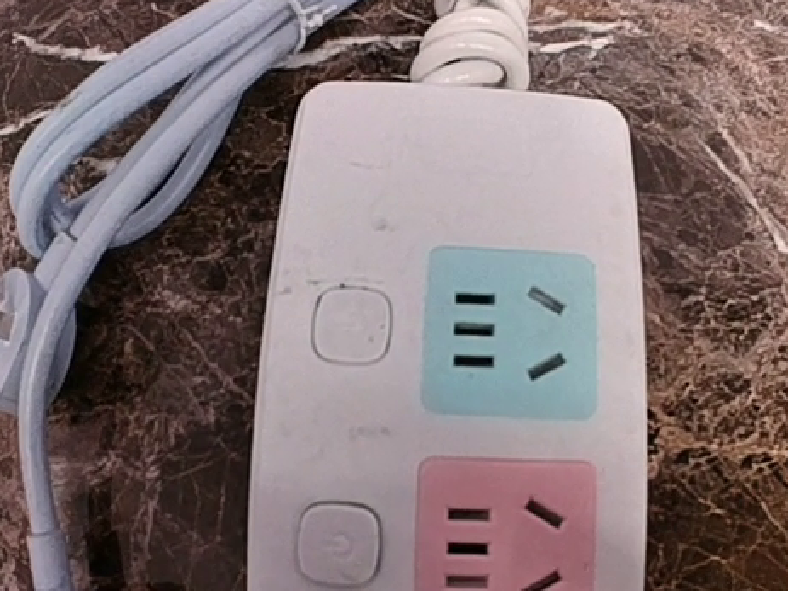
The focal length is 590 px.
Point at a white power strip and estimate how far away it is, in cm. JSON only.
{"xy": [448, 516], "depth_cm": 10.7}
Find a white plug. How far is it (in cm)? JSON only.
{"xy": [0, 314], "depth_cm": 11.1}
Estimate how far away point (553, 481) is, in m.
0.108
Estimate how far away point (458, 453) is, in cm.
10.8
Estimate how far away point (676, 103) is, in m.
0.165
